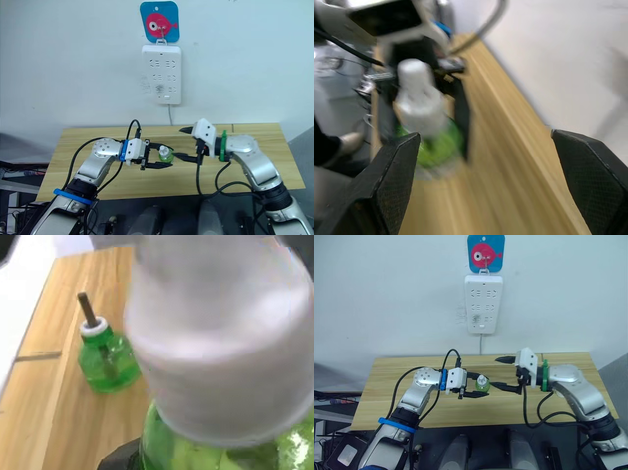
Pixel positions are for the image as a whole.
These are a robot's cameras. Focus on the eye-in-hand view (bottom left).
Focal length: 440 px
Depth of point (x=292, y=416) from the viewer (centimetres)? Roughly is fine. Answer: 6 cm.
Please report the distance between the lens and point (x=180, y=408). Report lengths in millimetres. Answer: 64 mm.
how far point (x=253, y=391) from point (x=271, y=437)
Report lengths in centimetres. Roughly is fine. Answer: 1 cm.
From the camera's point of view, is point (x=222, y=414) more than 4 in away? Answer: No.
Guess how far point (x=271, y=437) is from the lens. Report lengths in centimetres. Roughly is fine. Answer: 6 cm.
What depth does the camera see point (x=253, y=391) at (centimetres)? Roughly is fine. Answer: 6 cm.
